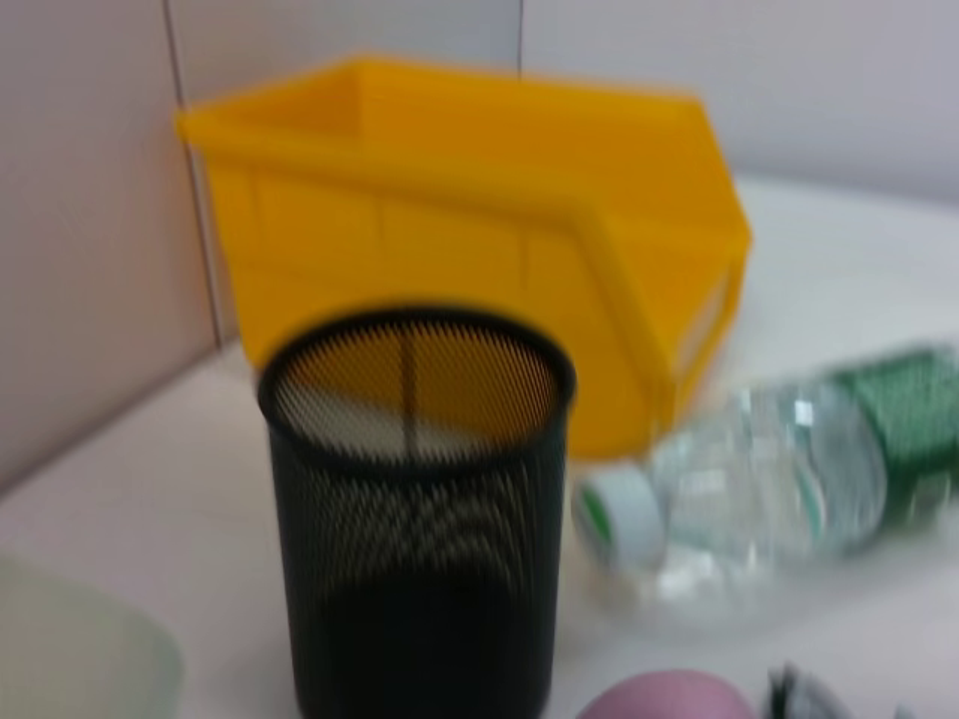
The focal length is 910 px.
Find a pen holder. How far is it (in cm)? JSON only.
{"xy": [417, 511], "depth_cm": 20.8}
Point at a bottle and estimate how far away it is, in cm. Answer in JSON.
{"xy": [763, 481], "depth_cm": 30.3}
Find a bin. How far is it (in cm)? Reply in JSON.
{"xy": [496, 225], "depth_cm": 33.1}
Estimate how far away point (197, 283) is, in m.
0.437
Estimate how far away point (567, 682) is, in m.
0.282
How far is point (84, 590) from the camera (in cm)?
23.6
